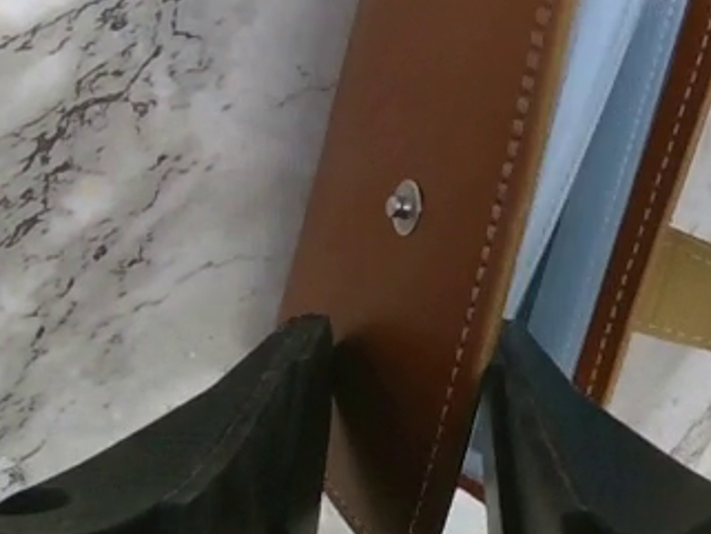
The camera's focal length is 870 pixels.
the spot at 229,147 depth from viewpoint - 7.1 inches
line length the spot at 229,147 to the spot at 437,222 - 2.5 inches
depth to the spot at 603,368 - 5.7 inches
